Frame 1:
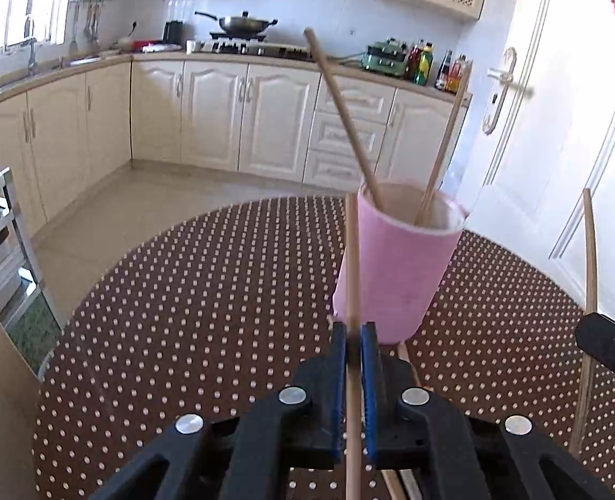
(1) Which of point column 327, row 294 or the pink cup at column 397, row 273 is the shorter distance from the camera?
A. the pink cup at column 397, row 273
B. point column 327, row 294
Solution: A. the pink cup at column 397, row 273
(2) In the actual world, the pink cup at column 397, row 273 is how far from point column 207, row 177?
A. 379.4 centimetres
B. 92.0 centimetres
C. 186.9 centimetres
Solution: C. 186.9 centimetres
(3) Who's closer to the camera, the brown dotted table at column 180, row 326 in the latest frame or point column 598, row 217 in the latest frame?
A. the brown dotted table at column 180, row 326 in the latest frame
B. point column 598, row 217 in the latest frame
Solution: A. the brown dotted table at column 180, row 326 in the latest frame
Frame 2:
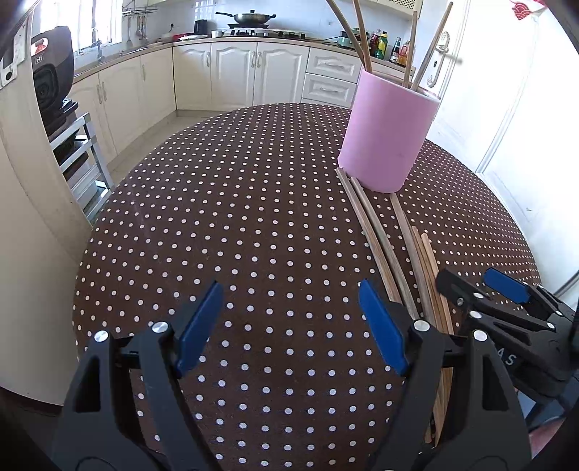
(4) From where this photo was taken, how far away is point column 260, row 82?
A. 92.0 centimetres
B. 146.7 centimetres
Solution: B. 146.7 centimetres
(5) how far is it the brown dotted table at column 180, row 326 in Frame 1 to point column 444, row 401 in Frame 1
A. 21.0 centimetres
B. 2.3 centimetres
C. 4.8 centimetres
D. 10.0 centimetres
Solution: A. 21.0 centimetres
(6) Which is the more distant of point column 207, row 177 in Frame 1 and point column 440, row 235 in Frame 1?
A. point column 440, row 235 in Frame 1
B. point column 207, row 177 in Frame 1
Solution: B. point column 207, row 177 in Frame 1
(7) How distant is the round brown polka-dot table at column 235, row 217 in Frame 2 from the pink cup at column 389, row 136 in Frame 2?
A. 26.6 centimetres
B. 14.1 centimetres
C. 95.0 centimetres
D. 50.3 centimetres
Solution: B. 14.1 centimetres
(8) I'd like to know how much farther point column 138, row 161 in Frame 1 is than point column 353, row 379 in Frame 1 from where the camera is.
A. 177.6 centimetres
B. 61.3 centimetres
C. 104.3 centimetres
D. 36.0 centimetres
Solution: A. 177.6 centimetres
